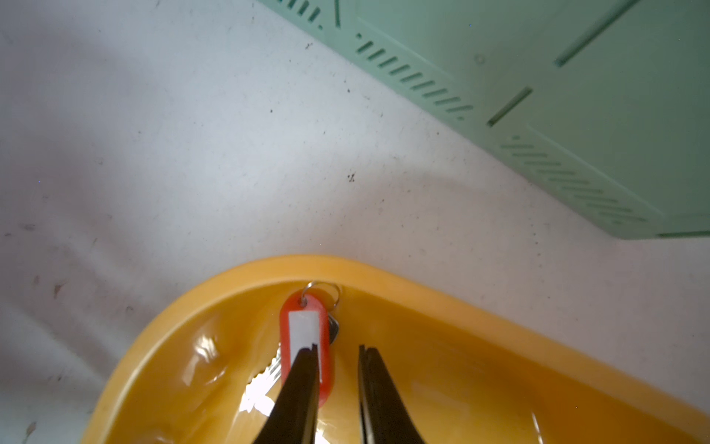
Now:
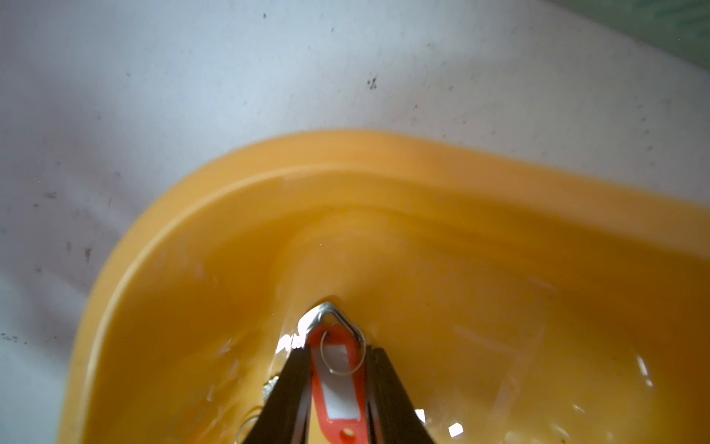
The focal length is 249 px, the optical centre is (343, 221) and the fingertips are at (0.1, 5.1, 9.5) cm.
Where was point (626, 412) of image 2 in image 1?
out of view
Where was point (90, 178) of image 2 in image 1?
[78, 217]
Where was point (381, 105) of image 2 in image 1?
[356, 194]
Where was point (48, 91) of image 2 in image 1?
[52, 131]
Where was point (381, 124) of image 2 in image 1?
[356, 210]
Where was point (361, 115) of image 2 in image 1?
[340, 200]
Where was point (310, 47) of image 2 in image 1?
[305, 142]
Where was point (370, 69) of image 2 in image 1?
[350, 166]
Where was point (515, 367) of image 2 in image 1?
[460, 420]
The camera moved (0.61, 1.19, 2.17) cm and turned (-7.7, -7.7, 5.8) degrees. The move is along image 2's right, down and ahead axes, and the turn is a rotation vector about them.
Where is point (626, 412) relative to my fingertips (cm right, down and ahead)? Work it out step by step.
In image 1: out of view, so can't triangulate
Depth by eye: about 8.5 cm
Right of the camera: about 9.7 cm
Down from the camera: about 6.1 cm
Offset = (right, down, depth) - fingertips = (9.7, 6.1, 8.5) - (0.1, 5.1, 9.5) = (9.6, 1.0, -1.0) cm
Between the fingers? no
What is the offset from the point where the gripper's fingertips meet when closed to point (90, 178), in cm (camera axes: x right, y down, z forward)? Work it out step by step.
In image 1: (78, 217)
Lens distortion: small
Without the rotation = (78, 217) rotated by (7.7, 7.7, -5.8) degrees = (139, 208)
Shift in x = 139 - 90 = 49 px
Pixels from centre = 139 - 343 = -204 px
Depth = (focal length * move right - pixels from centre * move ahead) / shift = (249 * 0.61 - (-204) * 2.17) / 49 = (151.89 - (-442.68)) / 49 = 594.57 / 49 = 12.1 cm
Right of the camera = (x - centre x) * depth / focal length = (90 - 343) * 12.1 / 249 = -12.3 cm
Down from the camera = (y - centre y) * depth / focal length = (178 - 221) * 12.1 / 249 = -2.1 cm
Offset = (right, down, depth) - fingertips = (-12.3, -2.1, 12.1) - (0.1, 5.1, 9.5) = (-12.4, -7.2, 2.6) cm
Between the fingers? no
